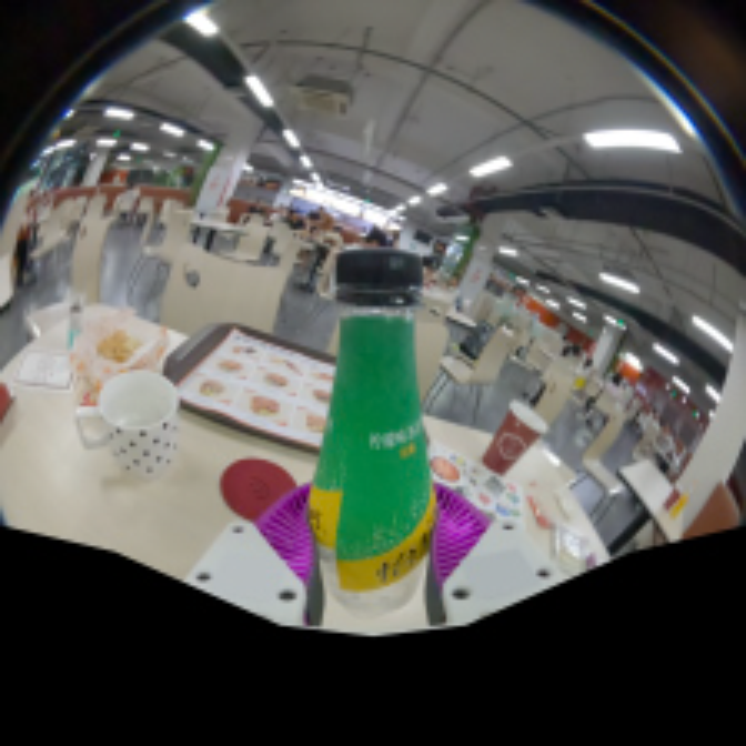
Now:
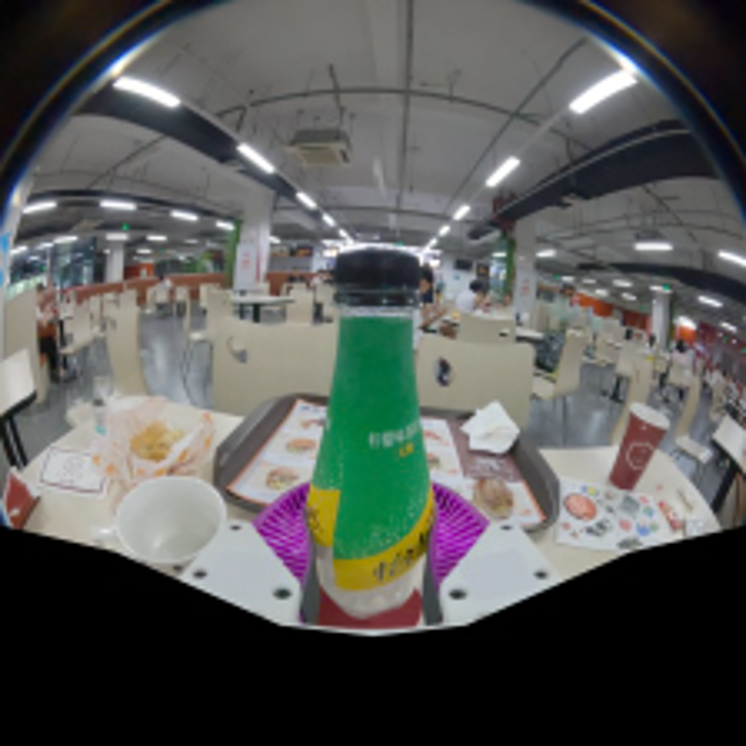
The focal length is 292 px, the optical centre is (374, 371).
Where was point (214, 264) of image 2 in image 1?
[183, 181]
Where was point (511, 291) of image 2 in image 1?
[460, 275]
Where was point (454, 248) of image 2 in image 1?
[419, 219]
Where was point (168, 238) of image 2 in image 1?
[150, 148]
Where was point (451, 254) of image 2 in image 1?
[413, 224]
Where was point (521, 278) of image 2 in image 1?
[475, 266]
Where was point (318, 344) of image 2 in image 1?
[262, 282]
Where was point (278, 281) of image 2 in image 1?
[238, 209]
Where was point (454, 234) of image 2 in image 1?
[423, 207]
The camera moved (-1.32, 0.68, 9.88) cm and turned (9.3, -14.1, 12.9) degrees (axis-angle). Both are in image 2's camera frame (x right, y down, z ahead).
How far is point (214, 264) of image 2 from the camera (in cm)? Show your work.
In image 1: (183, 181)
Lens distortion: too large to triangulate
Depth by eye ≈ 611.6 cm
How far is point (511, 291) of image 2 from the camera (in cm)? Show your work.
In image 1: (460, 275)
Lens distortion: too large to triangulate
Depth by eye ≈ 546.3 cm
